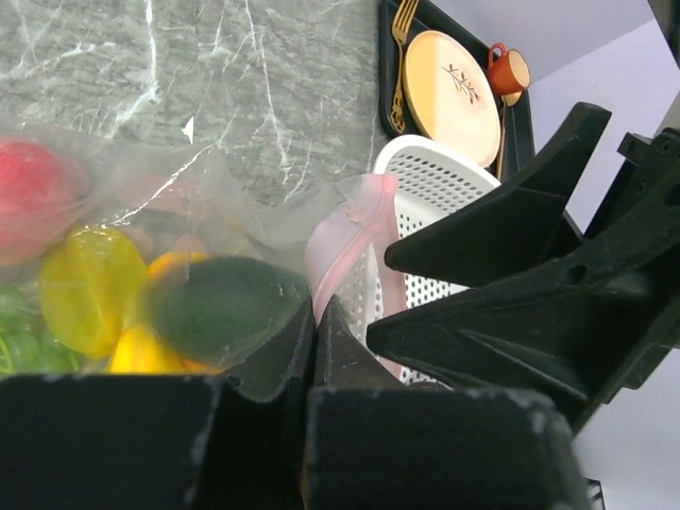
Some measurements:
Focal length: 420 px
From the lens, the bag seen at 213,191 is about 13.9 inches away.
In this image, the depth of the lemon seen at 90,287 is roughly 9.5 inches.
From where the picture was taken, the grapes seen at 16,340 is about 9.3 inches away.
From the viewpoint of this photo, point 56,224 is 10.4 inches away.
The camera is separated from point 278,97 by 16.5 inches.
